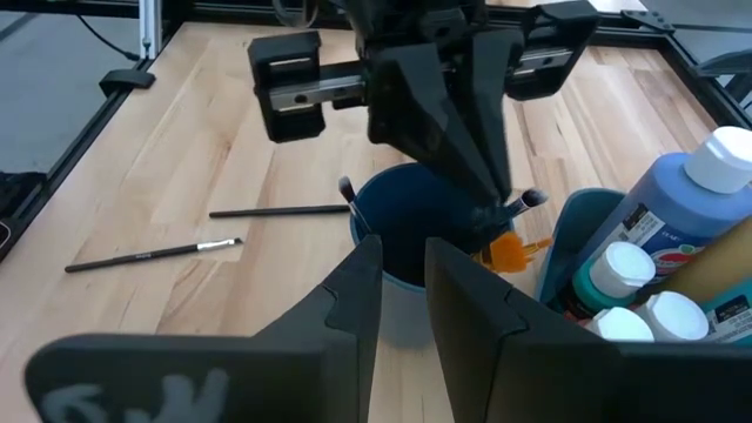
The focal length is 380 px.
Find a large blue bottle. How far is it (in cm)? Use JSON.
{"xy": [687, 200], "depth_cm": 19.4}
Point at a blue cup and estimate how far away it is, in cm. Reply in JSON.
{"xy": [416, 209], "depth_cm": 23.6}
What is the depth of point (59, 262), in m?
0.310
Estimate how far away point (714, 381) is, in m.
0.036
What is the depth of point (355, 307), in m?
0.066
